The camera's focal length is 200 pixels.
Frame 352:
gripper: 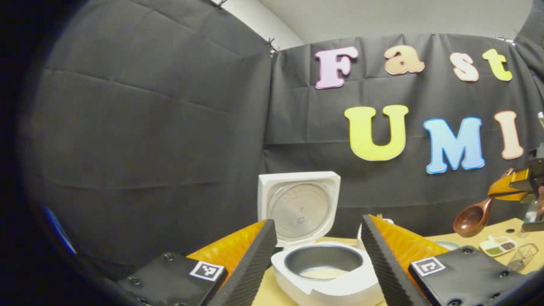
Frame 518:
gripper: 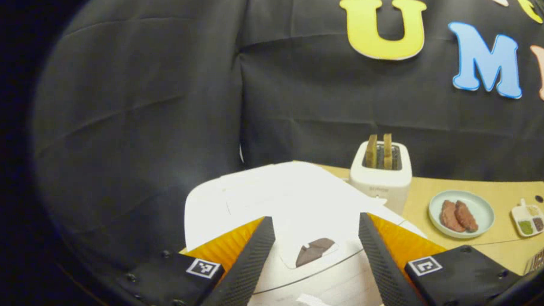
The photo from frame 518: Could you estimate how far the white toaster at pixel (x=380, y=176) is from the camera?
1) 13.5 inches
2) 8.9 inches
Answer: 1
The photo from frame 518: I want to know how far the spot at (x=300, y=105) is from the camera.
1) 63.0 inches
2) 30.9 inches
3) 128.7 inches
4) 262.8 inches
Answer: 2
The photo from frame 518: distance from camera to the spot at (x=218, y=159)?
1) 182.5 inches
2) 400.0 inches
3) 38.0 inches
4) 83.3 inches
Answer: 3
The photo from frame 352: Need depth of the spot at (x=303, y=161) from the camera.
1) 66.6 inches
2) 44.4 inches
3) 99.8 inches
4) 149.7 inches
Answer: 2
